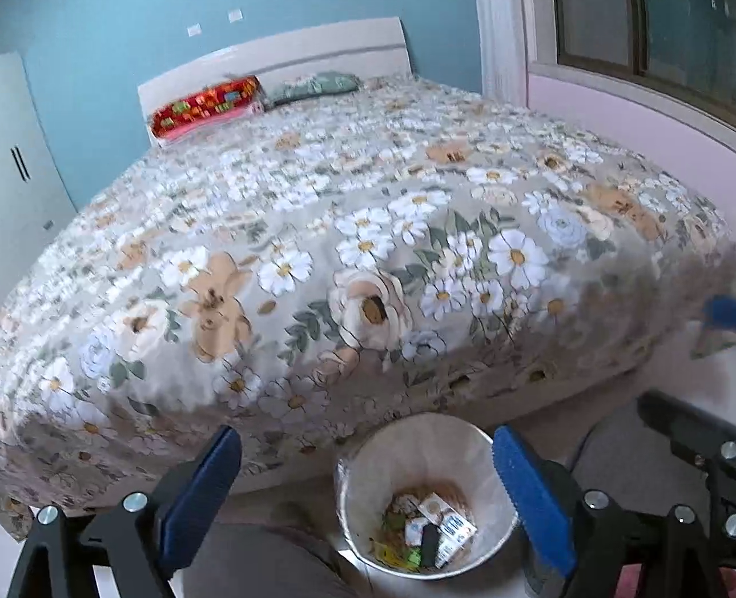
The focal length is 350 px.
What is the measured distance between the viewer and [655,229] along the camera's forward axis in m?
0.392

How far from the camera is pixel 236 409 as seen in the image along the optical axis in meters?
0.351

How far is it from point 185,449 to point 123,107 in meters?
2.525

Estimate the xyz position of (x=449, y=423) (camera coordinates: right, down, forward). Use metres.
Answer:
(0.124, 0.186, 0.493)

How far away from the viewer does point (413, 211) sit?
434 mm

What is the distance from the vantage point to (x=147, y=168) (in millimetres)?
1359

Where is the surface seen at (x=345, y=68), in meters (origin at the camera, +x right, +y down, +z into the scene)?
(-0.144, -1.501, 1.912)

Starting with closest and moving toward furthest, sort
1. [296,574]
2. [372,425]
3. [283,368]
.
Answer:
[296,574] < [283,368] < [372,425]

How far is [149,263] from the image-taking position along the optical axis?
1.581 ft

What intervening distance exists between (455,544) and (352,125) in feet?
3.605

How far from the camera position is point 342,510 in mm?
399

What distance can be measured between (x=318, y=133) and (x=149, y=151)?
1.486m

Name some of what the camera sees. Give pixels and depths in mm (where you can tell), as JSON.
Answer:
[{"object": "red patterned pillow", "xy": [206, 105], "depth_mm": 1522}, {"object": "window", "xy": [680, 31]}, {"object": "white bin", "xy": [426, 459], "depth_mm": 564}, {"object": "bed", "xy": [344, 231], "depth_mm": 424}]

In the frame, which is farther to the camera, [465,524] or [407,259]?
[465,524]

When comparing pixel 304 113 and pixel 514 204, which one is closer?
pixel 514 204

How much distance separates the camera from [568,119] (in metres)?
1.520

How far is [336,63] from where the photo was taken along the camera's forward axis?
1.879 meters

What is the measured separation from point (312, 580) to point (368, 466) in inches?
10.64
